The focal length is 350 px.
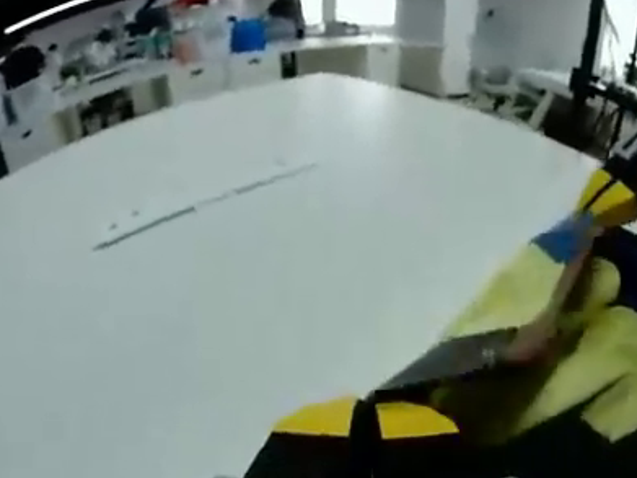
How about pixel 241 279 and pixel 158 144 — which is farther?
pixel 158 144

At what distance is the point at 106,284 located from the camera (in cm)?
27.5

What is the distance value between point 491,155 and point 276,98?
0.53 metres

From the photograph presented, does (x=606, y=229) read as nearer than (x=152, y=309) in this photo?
Yes

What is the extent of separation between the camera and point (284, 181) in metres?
0.41

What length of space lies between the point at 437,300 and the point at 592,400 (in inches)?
5.21

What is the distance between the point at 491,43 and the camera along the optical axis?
354.2cm

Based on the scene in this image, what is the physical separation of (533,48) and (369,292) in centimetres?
448.7

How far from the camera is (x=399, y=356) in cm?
20.2

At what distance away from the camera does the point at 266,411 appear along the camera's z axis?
0.18 m

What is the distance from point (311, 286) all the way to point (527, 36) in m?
4.56

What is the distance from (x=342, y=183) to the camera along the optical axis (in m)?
0.40

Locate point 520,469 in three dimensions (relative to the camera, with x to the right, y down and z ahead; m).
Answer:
(0.096, 0.114, 0.120)

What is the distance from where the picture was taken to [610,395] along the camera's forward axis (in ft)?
0.42

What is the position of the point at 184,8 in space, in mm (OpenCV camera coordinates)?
(-2326, -3748, 4469)

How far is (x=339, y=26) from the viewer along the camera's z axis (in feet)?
11.88

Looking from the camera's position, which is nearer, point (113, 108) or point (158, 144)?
point (158, 144)

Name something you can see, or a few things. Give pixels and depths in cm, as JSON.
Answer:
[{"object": "counter", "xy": [153, 292], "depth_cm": 26.4}, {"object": "garment", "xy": [610, 358], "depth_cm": 14.7}]
